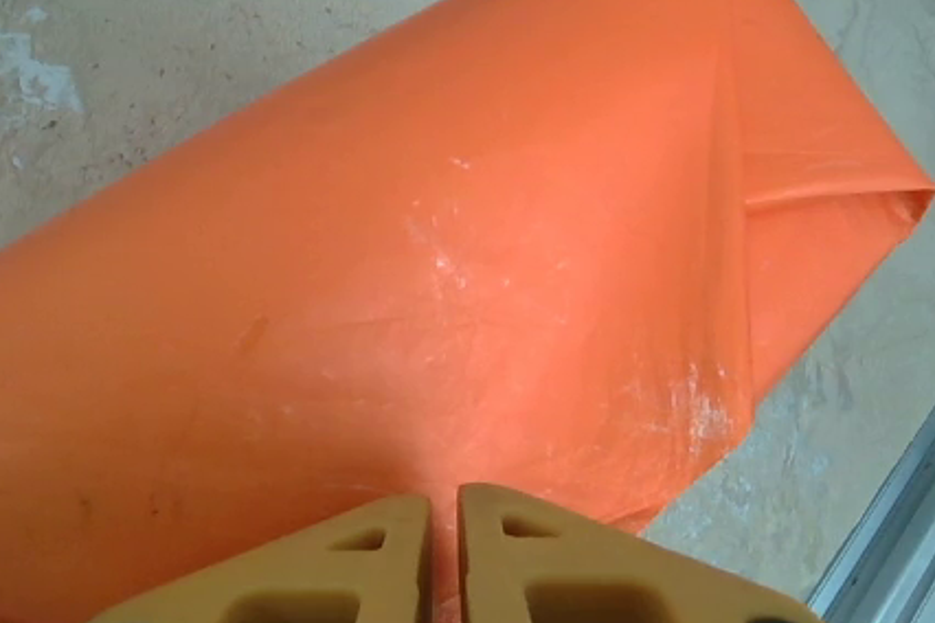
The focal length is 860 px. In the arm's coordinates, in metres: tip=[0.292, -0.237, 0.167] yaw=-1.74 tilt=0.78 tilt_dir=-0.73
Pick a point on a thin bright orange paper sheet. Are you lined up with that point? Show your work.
Thin bright orange paper sheet: pixel (523, 248)
Going straight down, the gripper lands at: (169, 433)
Offset right in the picture ≈ 0.010 m
Offset up in the picture ≈ 0.030 m
Picture right, in the arm's axes = (cos(yaw), sin(yaw)) = (cos(-1.74), sin(-1.74)) = (-0.168, -0.986)
Picture up, in the arm's axes = (-sin(yaw), cos(yaw)) = (0.986, -0.168)
Move = offset right × picture right + offset up × picture up = 0.010 × (-0.168, -0.986) + 0.030 × (0.986, -0.168) = (0.028, -0.015) m
New position = tip + move = (0.292, -0.237) + (0.028, -0.015) = (0.320, -0.252) m
Distance to move = √(0.028² + (-0.015)²) = 0.032 m
Lined up (within 0.02 m)? 0.032 ≥ 0.02, so no
